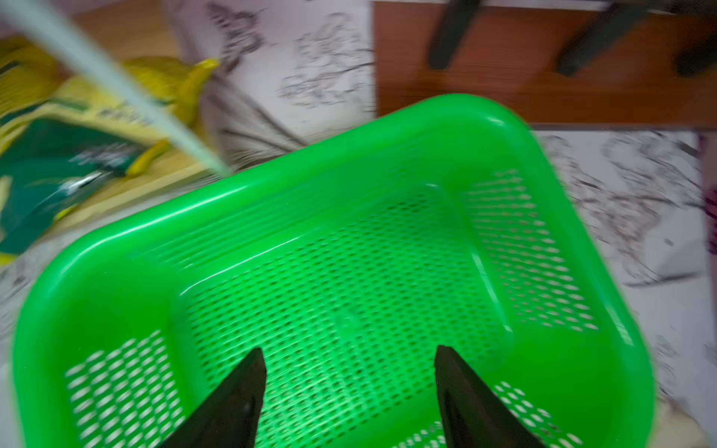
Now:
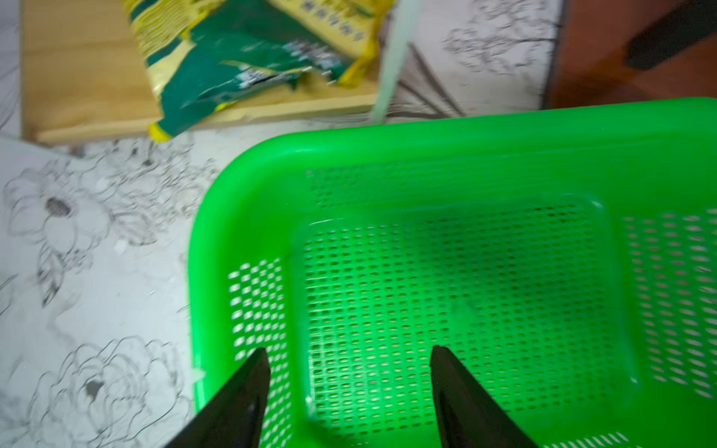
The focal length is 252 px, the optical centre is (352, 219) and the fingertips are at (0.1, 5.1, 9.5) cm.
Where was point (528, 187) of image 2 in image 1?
[368, 194]
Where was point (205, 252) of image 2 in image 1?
[29, 360]
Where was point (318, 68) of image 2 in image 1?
[108, 167]
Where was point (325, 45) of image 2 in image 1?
[125, 142]
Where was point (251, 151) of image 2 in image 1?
[64, 253]
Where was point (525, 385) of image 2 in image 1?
[419, 367]
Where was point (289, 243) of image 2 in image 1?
[169, 313]
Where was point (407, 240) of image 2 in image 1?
[282, 272]
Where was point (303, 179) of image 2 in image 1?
[136, 258]
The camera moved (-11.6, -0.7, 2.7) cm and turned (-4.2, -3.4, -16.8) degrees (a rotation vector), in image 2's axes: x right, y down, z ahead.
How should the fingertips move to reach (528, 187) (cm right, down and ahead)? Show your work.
Match in image 1: (368, 194)
Lens distortion: small
Without the rotation = (368, 194) rotated by (4.2, 3.4, 16.8) degrees = (392, 183)
Parallax in x = 392 - 528 = -136 px
Pixels from centre = 392 - 352 = 40 px
Depth = (focal length * move right - pixels from centre * move ahead) / parallax = (252 * (-11.6) - 40 * 2.7) / (-136) = (-2923.2 - 108) / (-136) = -3031.2 / (-136) = 22.3 cm
Right of the camera = (x - centre x) * depth / focal length = (528 - 352) * 22.3 / 252 = 15.6 cm
Down from the camera = (y - centre y) * depth / focal length = (187 - 219) * 22.3 / 252 = -2.8 cm
Offset = (right, down, depth) - fingertips = (15.6, -2.8, 22.3) - (0.1, 5.1, 9.5) = (15.5, -7.9, 12.8) cm
Between the fingers? no
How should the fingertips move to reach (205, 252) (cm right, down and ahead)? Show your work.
Match in image 1: (29, 360)
Lens distortion: small
Without the rotation = (29, 360) rotated by (4.2, 3.4, 16.8) degrees = (51, 241)
Parallax in x = 51 - 205 = -154 px
Pixels from centre = 51 - 352 = -301 px
Depth = (focal length * move right - pixels from centre * move ahead) / parallax = (252 * (-11.6) - (-301) * 2.7) / (-154) = (-2923.2 - (-812.7)) / (-154) = -2110.5 / (-154) = 13.7 cm
Right of the camera ≈ -8.0 cm
Down from the camera ≈ 1.6 cm
Offset = (right, down, depth) - fingertips = (-8.0, 1.6, 13.7) - (0.1, 5.1, 9.5) = (-8.1, -3.5, 4.2) cm
Between the fingers? no
